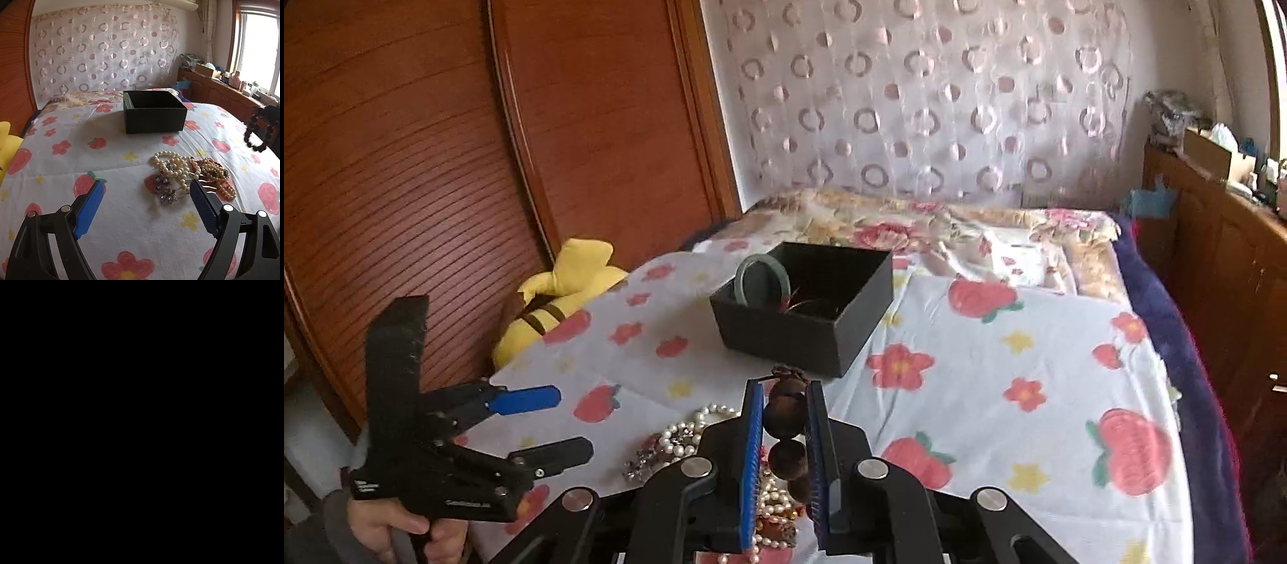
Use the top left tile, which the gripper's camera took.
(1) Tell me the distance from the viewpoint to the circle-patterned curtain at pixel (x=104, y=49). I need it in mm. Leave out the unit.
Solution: 1571
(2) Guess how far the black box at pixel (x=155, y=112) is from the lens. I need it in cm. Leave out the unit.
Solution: 25
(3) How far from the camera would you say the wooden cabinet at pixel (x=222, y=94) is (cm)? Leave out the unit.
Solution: 130
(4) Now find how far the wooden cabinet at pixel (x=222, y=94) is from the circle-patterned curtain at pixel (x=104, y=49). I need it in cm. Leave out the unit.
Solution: 173
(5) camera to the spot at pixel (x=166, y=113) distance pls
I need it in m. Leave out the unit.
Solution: 0.26
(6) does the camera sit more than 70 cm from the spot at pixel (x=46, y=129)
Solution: No.
